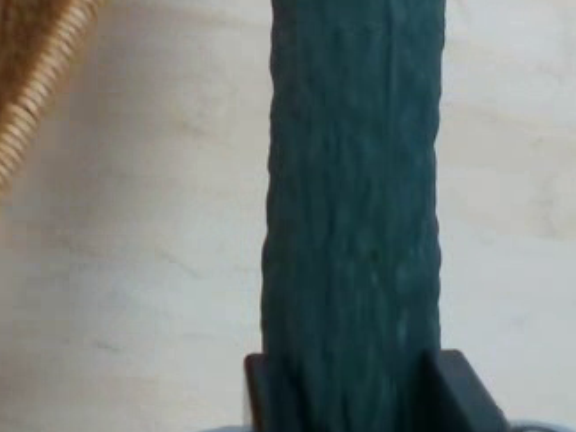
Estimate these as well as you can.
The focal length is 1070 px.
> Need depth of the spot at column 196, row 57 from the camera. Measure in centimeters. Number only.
39.6
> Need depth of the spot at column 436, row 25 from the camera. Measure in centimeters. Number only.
20.2
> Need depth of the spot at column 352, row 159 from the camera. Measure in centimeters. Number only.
18.9
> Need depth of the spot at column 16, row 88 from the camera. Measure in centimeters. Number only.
29.9
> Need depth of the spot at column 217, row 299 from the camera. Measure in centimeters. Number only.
36.8
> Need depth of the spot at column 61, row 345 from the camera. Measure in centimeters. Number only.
34.9
